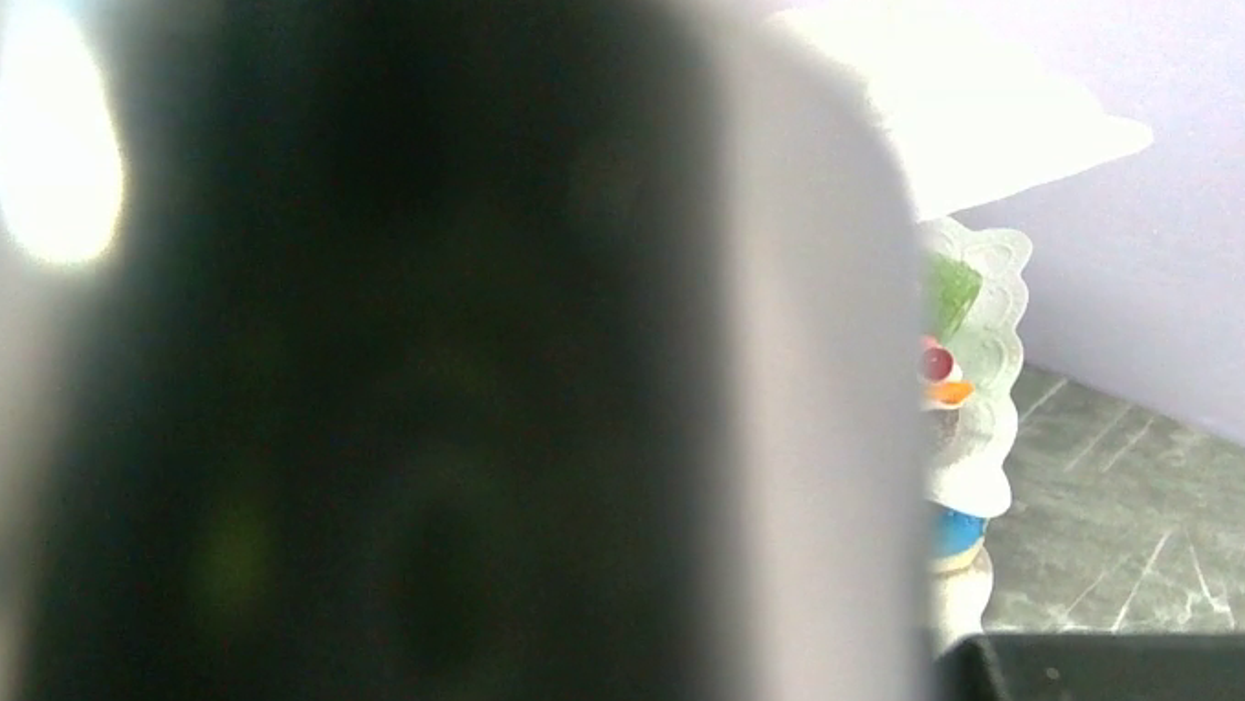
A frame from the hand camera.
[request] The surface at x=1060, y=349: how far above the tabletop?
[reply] Approx. 1.7 centimetres.
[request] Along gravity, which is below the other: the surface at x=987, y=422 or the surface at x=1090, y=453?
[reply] The surface at x=1090, y=453.
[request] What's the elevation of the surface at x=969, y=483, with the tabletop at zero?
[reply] Approx. 13.2 centimetres.
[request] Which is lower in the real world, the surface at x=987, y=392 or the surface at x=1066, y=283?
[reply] The surface at x=1066, y=283.
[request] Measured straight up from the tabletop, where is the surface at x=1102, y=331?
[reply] Approx. 4.2 centimetres.
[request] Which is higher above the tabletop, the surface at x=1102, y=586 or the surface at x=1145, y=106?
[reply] The surface at x=1145, y=106.
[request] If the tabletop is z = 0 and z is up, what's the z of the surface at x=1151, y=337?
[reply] Approx. 5.0 centimetres.
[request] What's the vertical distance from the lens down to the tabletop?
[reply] Approx. 41.5 centimetres.
